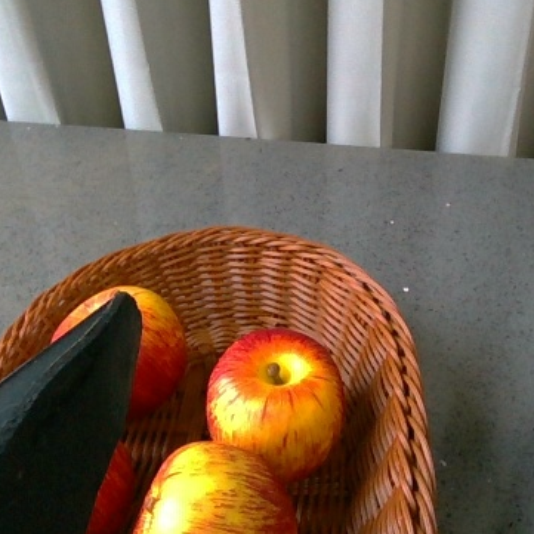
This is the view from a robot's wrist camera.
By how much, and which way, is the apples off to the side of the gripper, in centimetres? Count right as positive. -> -3.0
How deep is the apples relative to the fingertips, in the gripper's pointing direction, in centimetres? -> 11.3
